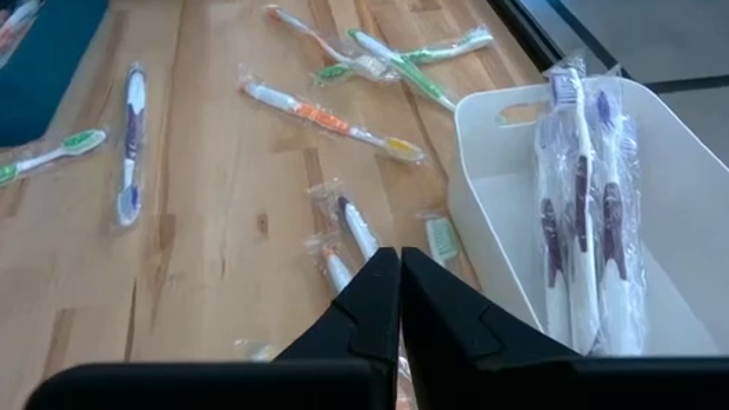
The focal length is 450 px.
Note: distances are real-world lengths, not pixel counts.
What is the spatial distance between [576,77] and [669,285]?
147 millimetres

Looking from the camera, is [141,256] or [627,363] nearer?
[627,363]

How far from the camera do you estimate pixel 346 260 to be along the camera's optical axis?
0.969 ft

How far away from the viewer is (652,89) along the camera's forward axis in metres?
1.775

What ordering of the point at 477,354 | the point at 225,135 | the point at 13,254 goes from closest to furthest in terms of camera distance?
the point at 477,354 → the point at 13,254 → the point at 225,135

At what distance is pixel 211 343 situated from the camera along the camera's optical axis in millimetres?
263

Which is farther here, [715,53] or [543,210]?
[715,53]

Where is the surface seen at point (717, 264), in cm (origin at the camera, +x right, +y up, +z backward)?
(20.5, -3.4, -25.7)

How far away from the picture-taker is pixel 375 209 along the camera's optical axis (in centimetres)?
32.5

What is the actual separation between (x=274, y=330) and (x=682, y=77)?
216.0cm

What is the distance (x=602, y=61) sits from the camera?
73.75 inches

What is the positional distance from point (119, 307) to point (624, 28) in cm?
240.6

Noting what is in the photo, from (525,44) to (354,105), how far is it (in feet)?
0.649

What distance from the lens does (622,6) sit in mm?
2175

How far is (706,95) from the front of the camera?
1.755m

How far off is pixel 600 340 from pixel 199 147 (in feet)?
1.011

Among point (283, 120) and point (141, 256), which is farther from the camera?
point (283, 120)

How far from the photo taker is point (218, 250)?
0.990ft

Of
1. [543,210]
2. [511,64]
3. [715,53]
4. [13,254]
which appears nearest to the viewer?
[543,210]

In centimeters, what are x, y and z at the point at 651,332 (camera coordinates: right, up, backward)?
(17.2, -7.6, -26.8)

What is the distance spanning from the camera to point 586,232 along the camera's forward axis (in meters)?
0.237

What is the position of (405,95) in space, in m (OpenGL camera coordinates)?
(0.038, 0.099, -0.406)

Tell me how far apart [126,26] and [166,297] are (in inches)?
13.28
